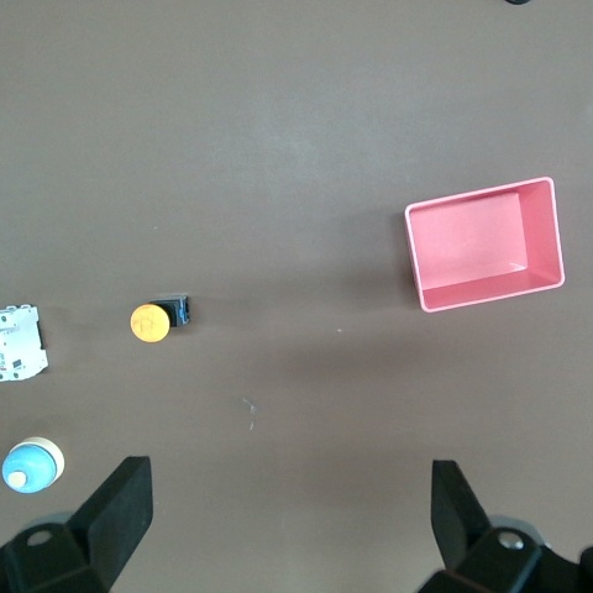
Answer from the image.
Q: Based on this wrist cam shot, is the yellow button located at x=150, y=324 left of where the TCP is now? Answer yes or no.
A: Yes.
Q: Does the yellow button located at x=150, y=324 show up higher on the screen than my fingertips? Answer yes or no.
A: Yes.
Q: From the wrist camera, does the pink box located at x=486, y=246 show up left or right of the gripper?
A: Right.
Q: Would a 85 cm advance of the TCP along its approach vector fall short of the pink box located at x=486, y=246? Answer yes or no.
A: No.
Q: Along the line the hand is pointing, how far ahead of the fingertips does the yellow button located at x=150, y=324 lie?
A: About 31.5 cm.
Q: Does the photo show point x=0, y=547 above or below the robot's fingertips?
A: Below.
